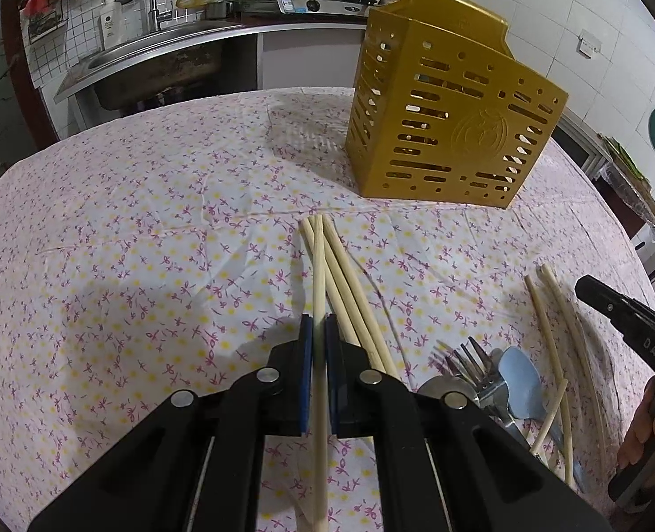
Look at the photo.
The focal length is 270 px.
Locate a pale blue spoon and estimate the distance from the camera (centimetres).
Answer:
520,382, 13 centimetres
How far would I have to move to get from the yellow slotted holder at pixel 447,120 to the spot at 380,202 in a straight line in centimetres? Roughly is fine. Digits only.
Answer:
8
From the camera's viewpoint, is the flowered worktop at pixel 140,240 closer in than the spot at 323,457? (Y/N)
Answer:
N
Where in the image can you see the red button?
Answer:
not in view
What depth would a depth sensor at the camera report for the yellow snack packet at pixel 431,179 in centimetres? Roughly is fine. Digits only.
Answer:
no yellow snack packet in view
